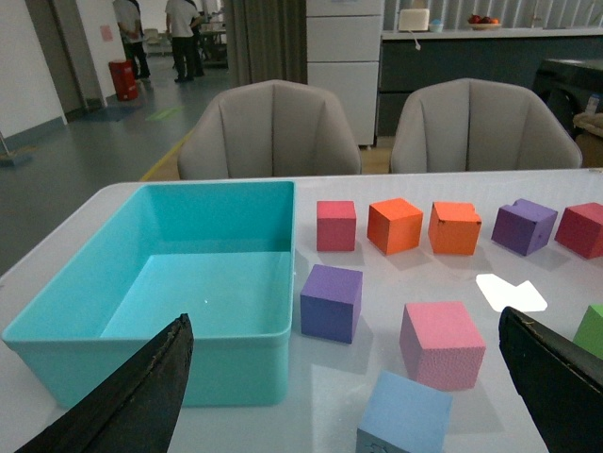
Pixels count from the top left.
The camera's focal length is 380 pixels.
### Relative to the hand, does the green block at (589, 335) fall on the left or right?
right

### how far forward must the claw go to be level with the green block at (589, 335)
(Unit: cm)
20.1 cm

